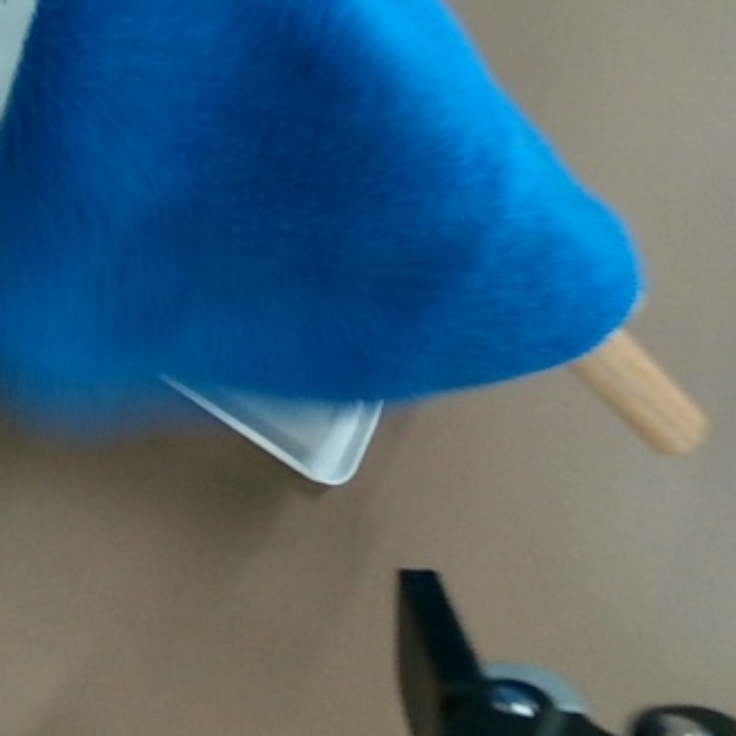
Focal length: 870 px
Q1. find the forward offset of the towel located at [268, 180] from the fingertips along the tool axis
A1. 13 millimetres.

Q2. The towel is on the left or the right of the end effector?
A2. Right.

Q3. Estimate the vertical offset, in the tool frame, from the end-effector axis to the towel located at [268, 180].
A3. Up: 80 millimetres.

